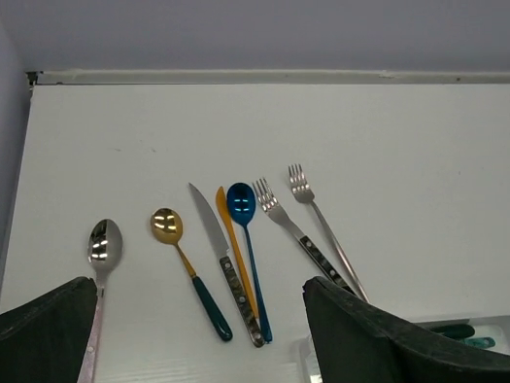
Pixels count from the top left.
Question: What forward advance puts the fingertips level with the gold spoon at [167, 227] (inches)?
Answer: about 8.9 in

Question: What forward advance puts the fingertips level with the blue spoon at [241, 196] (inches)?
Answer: about 10.8 in

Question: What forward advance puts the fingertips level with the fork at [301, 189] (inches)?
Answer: about 12.1 in

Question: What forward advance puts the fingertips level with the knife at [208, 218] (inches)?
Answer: about 10.1 in

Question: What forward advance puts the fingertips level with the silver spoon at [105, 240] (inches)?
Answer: about 7.9 in

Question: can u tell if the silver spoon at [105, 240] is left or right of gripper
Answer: left

